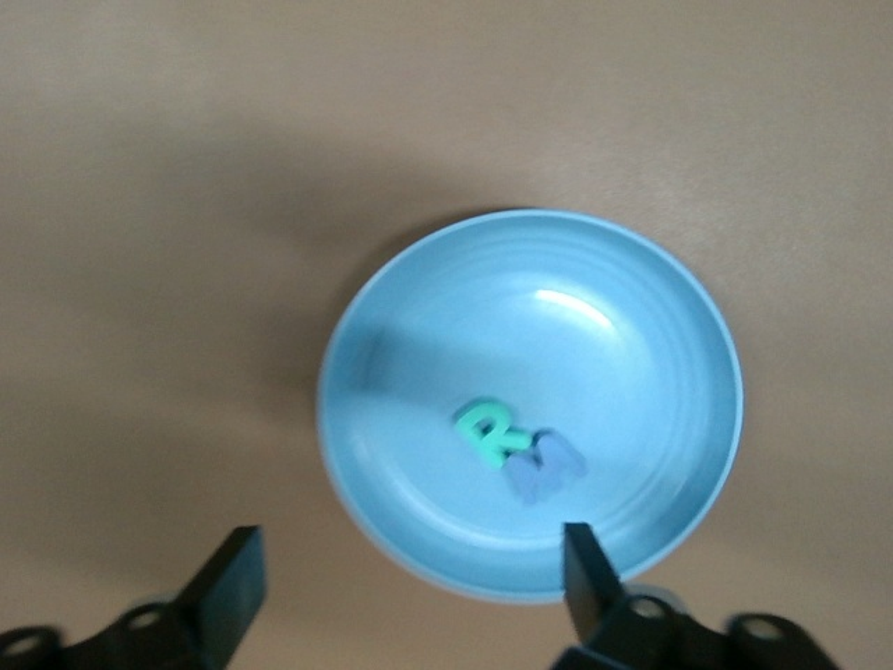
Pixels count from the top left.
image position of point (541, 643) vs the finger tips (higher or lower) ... lower
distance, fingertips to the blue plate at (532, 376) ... 12.3 cm
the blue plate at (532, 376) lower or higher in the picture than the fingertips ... higher
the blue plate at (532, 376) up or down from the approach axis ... up
